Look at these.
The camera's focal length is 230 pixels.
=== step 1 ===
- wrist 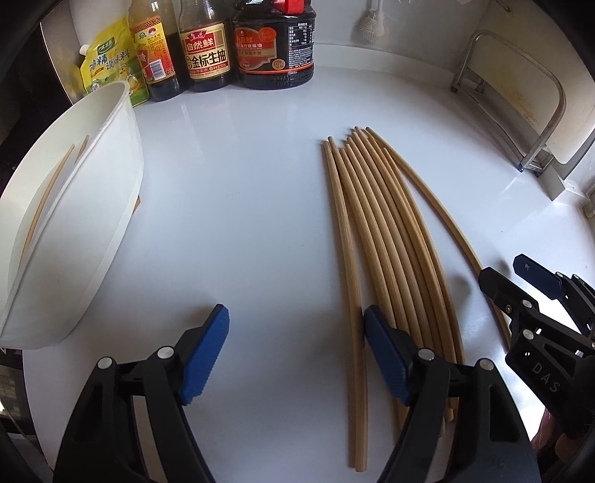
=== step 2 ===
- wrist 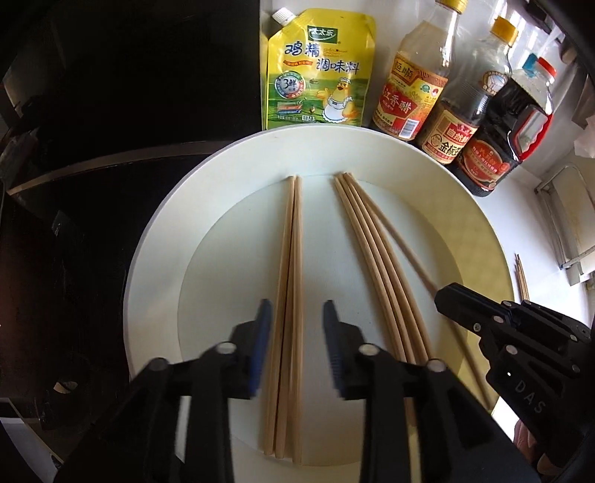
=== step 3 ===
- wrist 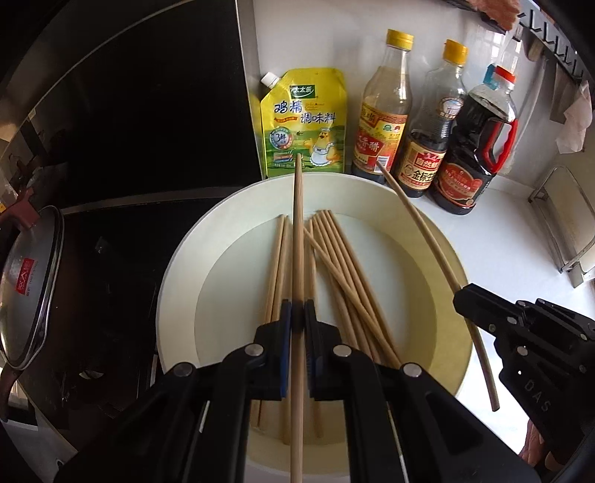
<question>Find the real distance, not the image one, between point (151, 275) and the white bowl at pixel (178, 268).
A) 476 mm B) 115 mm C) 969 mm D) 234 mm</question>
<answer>B</answer>
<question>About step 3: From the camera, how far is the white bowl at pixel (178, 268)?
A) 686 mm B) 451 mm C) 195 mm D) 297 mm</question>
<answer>C</answer>
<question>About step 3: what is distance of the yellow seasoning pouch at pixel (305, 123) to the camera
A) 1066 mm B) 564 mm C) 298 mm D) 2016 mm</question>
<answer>C</answer>
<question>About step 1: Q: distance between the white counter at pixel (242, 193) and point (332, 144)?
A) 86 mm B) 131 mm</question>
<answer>A</answer>
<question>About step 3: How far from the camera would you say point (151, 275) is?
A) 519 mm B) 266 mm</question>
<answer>B</answer>
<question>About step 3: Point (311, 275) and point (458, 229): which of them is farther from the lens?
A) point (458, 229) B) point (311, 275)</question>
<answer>A</answer>
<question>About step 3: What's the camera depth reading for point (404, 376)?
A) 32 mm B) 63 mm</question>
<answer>B</answer>
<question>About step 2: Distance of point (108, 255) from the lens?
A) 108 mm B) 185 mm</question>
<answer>B</answer>
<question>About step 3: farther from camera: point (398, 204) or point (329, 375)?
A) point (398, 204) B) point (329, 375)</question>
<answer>A</answer>
